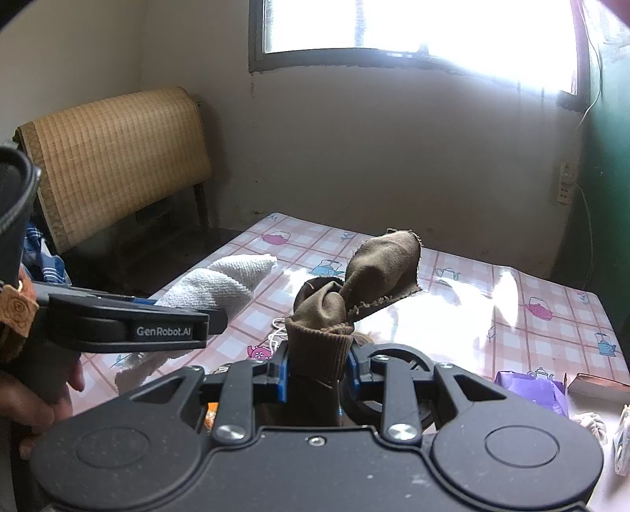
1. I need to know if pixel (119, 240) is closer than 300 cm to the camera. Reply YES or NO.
YES
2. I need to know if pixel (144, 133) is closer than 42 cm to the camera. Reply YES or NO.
NO
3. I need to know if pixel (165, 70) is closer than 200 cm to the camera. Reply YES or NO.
YES
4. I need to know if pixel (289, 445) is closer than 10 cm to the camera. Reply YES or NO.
YES
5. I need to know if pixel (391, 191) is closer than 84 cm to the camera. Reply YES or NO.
NO
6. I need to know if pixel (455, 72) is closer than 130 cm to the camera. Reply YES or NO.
YES
